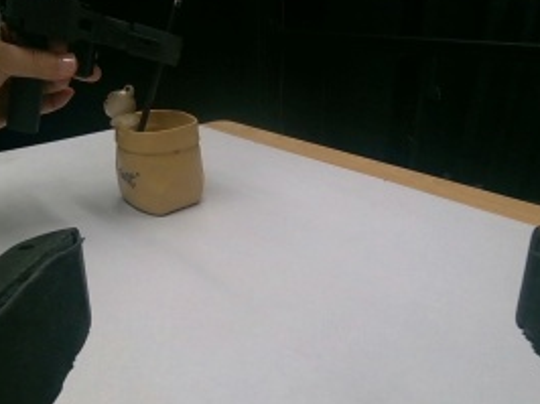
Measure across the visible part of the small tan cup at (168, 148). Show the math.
Physical size ≈ 7.5 cm
Endpoints: (116, 157), (200, 144)
Size in the image = √((200 - 116)² + (157 - 144)²) = 85 px
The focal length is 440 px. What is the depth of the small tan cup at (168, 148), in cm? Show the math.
Distance from the camera = focal length · physical size / size in the image = 440 · 7.5 / 85 = 38.8 cm
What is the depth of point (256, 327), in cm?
25.9
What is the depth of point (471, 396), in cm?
21.3
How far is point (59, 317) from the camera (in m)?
0.07
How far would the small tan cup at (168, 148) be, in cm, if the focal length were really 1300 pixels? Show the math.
Distance from the camera = focal length · physical size / size in the image = 1300 · 7.5 / 85 = 114.7 cm
